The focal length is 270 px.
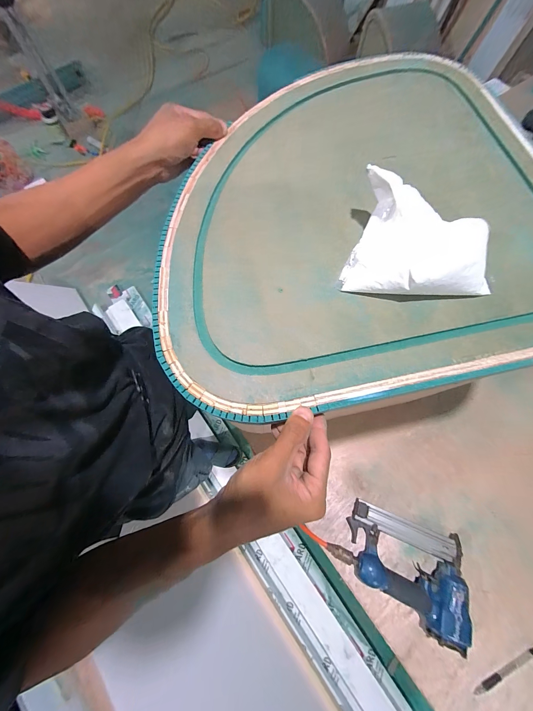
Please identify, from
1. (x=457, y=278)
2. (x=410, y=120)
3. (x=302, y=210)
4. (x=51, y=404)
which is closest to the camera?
(x=51, y=404)

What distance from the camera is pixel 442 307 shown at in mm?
304

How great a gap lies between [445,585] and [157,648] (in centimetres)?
117.6

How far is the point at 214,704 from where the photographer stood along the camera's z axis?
932mm

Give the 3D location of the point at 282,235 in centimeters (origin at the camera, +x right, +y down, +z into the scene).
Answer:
(2.1, -15.4, 34.0)

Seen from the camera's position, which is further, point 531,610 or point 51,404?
point 531,610

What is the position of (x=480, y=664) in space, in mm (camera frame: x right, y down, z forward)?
(383, 553, 476)

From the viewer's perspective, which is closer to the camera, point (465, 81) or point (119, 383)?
point (119, 383)

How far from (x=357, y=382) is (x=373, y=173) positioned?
0.23 meters

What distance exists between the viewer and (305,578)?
1171 millimetres

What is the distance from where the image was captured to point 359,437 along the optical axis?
0.61 meters

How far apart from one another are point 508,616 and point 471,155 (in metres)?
0.82

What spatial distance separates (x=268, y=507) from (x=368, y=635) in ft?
4.67

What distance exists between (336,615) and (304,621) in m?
0.14

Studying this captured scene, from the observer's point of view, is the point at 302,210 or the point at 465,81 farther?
the point at 465,81

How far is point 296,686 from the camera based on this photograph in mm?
1009

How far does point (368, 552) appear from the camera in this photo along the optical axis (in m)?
0.52

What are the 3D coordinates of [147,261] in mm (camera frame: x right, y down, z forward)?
(-770, -609, 1716)

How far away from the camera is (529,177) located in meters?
0.36

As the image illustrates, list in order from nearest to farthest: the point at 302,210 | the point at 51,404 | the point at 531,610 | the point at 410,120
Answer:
1. the point at 51,404
2. the point at 302,210
3. the point at 410,120
4. the point at 531,610

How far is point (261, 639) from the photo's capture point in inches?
43.07

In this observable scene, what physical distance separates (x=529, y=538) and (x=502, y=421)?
240mm

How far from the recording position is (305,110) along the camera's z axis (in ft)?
1.37
